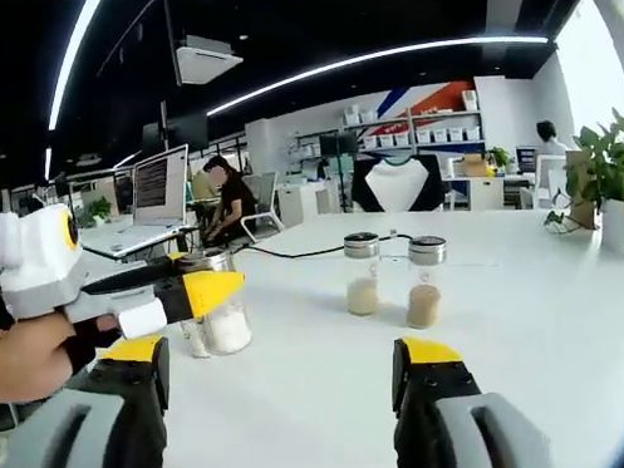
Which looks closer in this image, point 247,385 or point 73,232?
point 73,232

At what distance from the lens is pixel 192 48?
6.879ft

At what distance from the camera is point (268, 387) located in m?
0.264

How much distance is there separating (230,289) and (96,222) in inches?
122.41

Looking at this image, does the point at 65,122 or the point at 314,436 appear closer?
the point at 314,436

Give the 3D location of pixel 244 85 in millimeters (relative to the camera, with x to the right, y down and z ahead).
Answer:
(-1125, -2587, 3987)

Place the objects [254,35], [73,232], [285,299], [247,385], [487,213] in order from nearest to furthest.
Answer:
[73,232]
[247,385]
[285,299]
[487,213]
[254,35]

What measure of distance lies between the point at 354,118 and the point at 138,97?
4.904 meters

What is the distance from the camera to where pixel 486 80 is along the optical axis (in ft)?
11.097

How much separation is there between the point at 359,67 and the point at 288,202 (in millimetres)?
2956

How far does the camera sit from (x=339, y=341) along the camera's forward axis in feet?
1.120

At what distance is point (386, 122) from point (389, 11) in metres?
2.528

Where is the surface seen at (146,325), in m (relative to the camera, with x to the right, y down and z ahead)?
(-0.100, 0.059, 0.134)

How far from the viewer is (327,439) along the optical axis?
18.8 centimetres

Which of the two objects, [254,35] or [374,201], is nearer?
[374,201]

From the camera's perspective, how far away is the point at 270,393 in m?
0.255

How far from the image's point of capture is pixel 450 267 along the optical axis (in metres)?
0.510

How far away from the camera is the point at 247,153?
575.7cm

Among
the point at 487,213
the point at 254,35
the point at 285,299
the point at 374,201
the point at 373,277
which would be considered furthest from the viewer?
the point at 254,35

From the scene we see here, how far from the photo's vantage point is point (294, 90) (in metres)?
4.908

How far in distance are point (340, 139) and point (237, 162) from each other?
317.0 centimetres

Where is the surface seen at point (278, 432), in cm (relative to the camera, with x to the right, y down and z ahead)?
(-2.6, 19.1, 20.0)

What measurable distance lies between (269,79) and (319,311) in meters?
4.502
